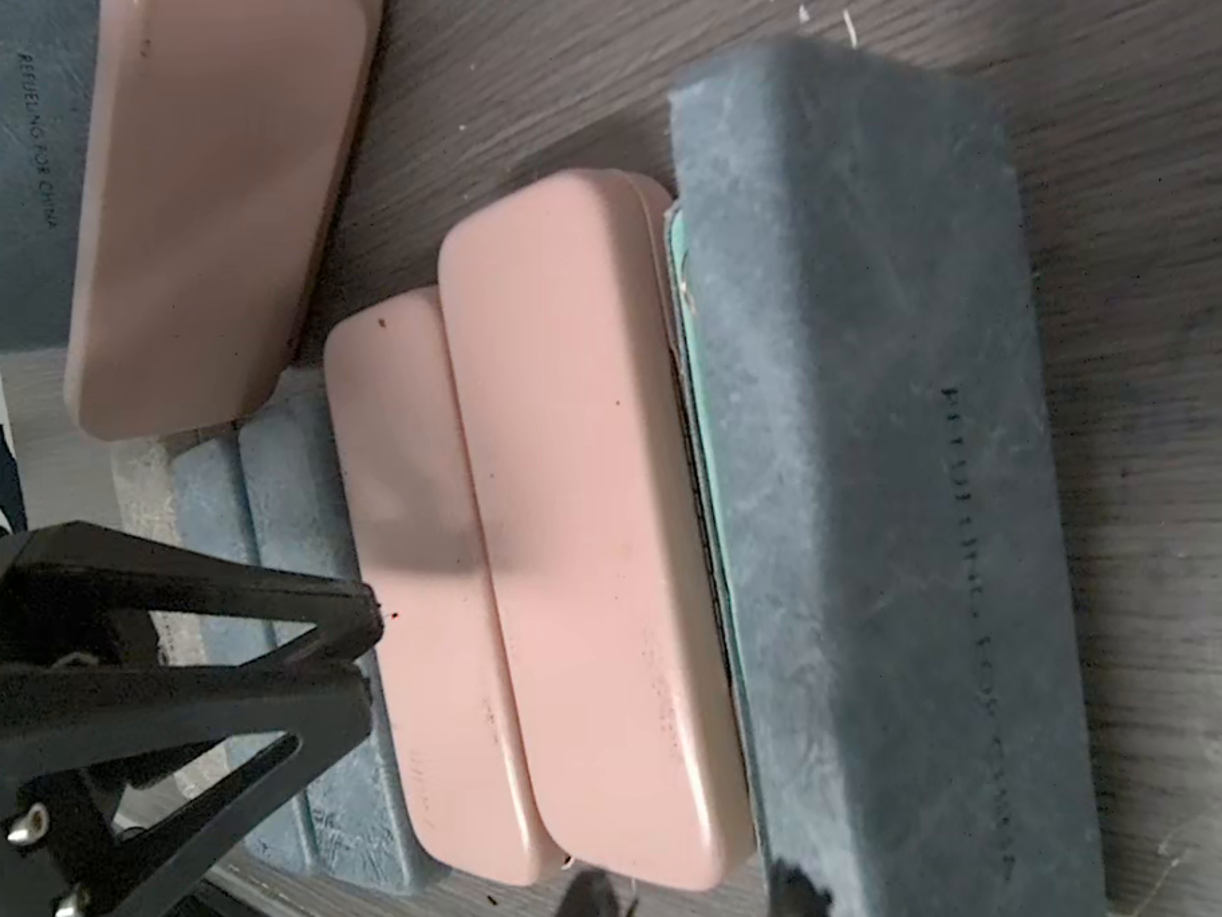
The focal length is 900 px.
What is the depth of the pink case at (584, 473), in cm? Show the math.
Real span ≈ 16.2 cm
Edge pixels: (546, 179), (638, 878)
Span in the image = √((638 − 546)² + (878 − 179)²) = 705 px
Depth = focal length × real span / span in the image = 900 × 16.2 / 705 = 20.7 cm
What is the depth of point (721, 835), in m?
0.206
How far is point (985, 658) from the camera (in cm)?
13.2
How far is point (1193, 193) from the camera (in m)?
0.152
